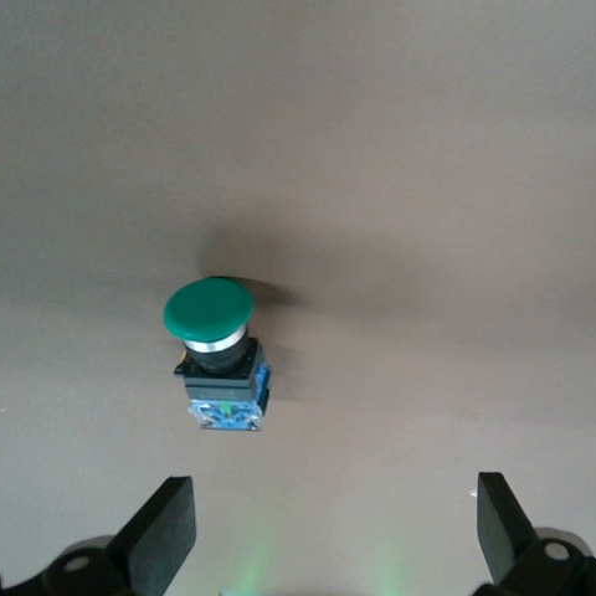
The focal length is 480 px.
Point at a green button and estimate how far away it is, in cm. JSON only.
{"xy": [206, 311], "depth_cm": 21.0}
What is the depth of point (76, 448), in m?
0.31
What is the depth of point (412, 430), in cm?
29.3
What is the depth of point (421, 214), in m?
0.20
